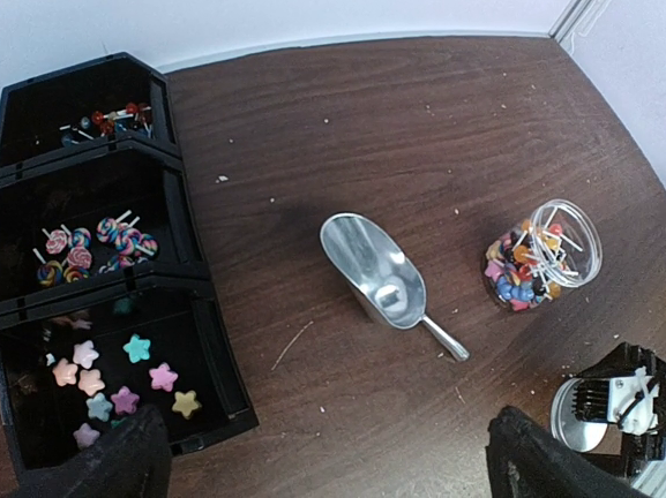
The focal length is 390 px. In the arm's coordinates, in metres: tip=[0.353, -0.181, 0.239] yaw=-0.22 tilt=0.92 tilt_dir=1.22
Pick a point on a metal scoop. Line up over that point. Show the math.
Metal scoop: pixel (386, 281)
Going straight down, the gripper lands at: (279, 423)
Offset right in the image ~ 0.087 m
Offset up in the image ~ 0.124 m
Image right, in the arm's axes = (cos(yaw), sin(yaw)) = (cos(-0.22), sin(-0.22)) = (0.976, -0.218)
Image up, in the arm's axes = (-sin(yaw), cos(yaw)) = (0.218, 0.976)
Move = offset right * image right + offset up * image up = 0.087 * (0.976, -0.218) + 0.124 * (0.218, 0.976) = (0.112, 0.102) m
Goal = tip + move = (0.353, -0.181) + (0.112, 0.102) = (0.465, -0.079) m
Distance to move = sqrt(0.112**2 + 0.102**2) = 0.151 m
Lined up before the move (within 0.02 m)? 0.151 >= 0.02, so no
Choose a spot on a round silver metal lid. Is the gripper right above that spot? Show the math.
Round silver metal lid: pixel (581, 435)
Going straight down, the gripper lands at: (279, 423)
Offset right in the image ~ 0.322 m
Offset up in the image ~ -0.039 m
Image right, in the arm's axes = (cos(yaw), sin(yaw)) = (cos(-0.22), sin(-0.22)) = (0.976, -0.218)
Image up, in the arm's axes = (-sin(yaw), cos(yaw)) = (0.218, 0.976)
Move = offset right * image right + offset up * image up = 0.322 * (0.976, -0.218) + (-0.039) * (0.218, 0.976) = (0.306, -0.108) m
Goal = tip + move = (0.353, -0.181) + (0.306, -0.108) = (0.659, -0.289) m
Distance to move = sqrt(0.306**2 + (-0.108)**2) = 0.324 m
Lined up (within 0.02 m)? 0.324 >= 0.02, so no
